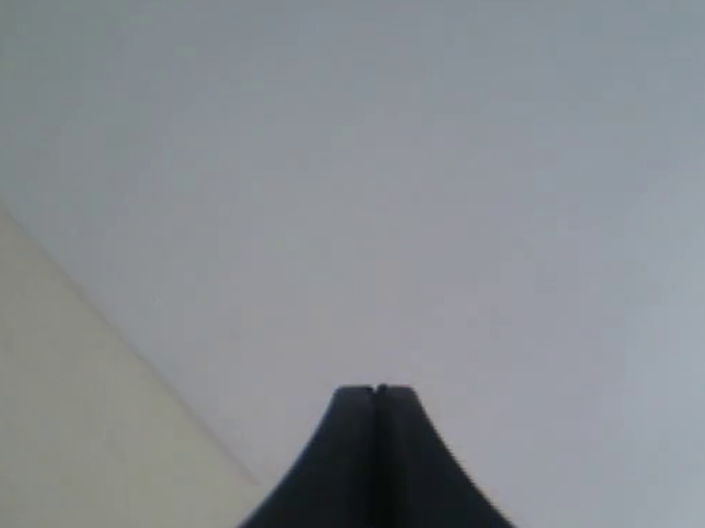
**Can you tell how far the spot at x=442, y=225 is from the camera?**
approx. 0.642 meters

**Quick check: how far is the spot at x=27, y=294 from the spot at x=585, y=72?**
approx. 0.520 meters

**Can you estimate how far the spot at x=442, y=225 is from the spot at x=337, y=261?**
approx. 0.104 meters

**Please determine how far apart the spot at x=78, y=349 and the spot at x=367, y=156 are.**
approx. 0.306 meters

**Depth to the spot at x=367, y=156, please.**
approx. 0.628 meters

